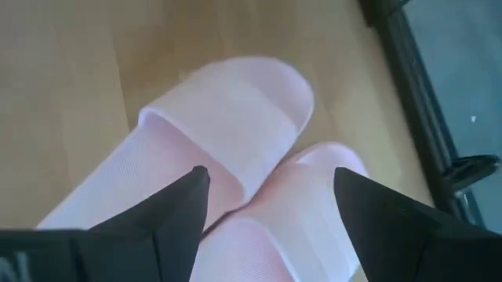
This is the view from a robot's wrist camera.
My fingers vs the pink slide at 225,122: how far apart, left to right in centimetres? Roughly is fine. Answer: left 3
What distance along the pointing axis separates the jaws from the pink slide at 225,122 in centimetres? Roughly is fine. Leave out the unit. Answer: 7
